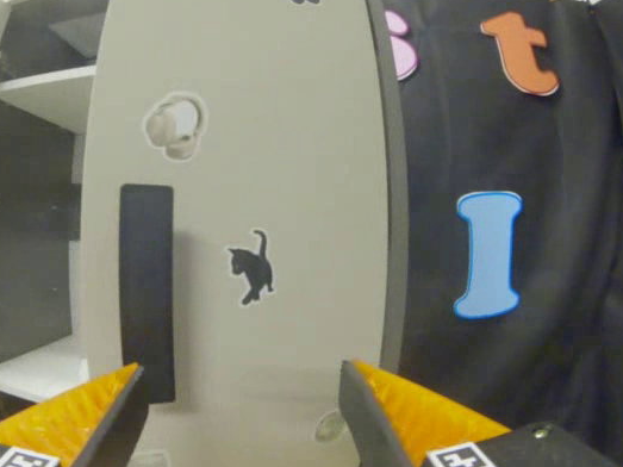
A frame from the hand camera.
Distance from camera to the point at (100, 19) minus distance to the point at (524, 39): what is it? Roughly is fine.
-0.31 metres.
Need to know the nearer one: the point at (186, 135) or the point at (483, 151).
The point at (186, 135).
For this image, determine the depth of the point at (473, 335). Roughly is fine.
0.82 metres.
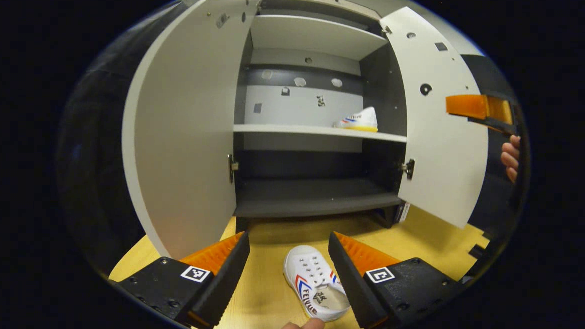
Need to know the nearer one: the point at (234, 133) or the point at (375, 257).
The point at (375, 257).
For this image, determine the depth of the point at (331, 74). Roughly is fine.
0.53 metres.
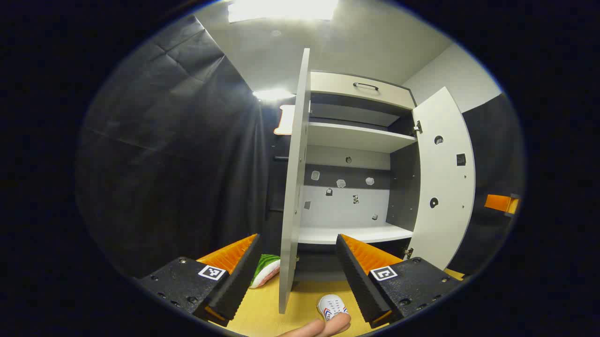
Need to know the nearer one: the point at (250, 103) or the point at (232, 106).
The point at (232, 106).
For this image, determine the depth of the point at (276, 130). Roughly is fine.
1.06 metres.
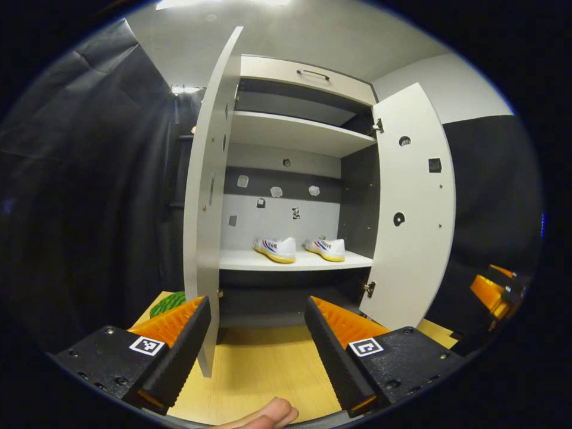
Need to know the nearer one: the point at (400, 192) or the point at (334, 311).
The point at (334, 311).
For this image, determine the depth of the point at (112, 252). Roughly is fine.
0.47 metres.
